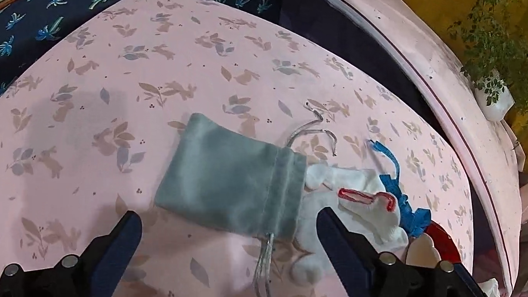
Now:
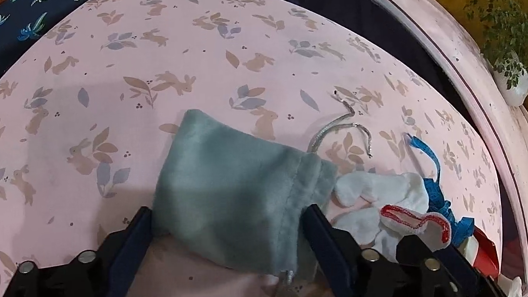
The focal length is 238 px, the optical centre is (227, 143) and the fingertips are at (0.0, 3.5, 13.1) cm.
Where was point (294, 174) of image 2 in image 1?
[274, 165]
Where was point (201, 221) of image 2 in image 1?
[200, 194]
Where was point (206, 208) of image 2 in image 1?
[204, 186]
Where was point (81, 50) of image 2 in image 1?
[100, 56]
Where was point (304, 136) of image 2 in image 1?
[280, 136]
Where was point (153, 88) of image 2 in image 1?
[163, 93]
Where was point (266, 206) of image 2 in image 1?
[253, 188]
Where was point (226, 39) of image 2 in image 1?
[222, 56]
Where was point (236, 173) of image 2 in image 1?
[230, 162]
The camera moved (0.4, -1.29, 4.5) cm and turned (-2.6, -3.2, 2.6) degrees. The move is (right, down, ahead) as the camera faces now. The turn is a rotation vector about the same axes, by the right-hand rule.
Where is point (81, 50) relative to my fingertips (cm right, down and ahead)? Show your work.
Match in image 1: (100, 56)
Lens distortion: too large to triangulate
Depth ≈ 16.8 cm
Right of the camera ≈ -12.8 cm
Down from the camera ≈ -8.2 cm
Offset = (right, down, depth) − fingertips = (-12.8, -8.2, 16.8) − (0.0, 3.5, 13.1) = (-12.8, -11.7, 3.7) cm
Would the fingertips close on that exact spot? no
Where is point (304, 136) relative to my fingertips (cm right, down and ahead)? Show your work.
Match in image 1: (280, 136)
Lens distortion: small
Without the rotation = (280, 136) rotated by (2.6, 3.2, -2.6) degrees = (294, 122)
Disparity in y = 122 − 136 = -14 px
Pixels from centre = 122 − 143 = -21 px
Depth = (focal length × move down − pixels from centre × move ahead) ÷ disparity = (238 × (-1.29) − (-21) × 4.5) ÷ (-14) = (-307.02 − (-94.5)) ÷ (-14) = -212.52 ÷ (-14) = 15.2 cm
Right of the camera ≈ 5.1 cm
Down from the camera ≈ -0.5 cm
Offset = (right, down, depth) − fingertips = (5.1, -0.5, 15.2) − (0.0, 3.5, 13.1) = (5.1, -4.0, 2.1) cm
Would the fingertips close on that exact spot? no
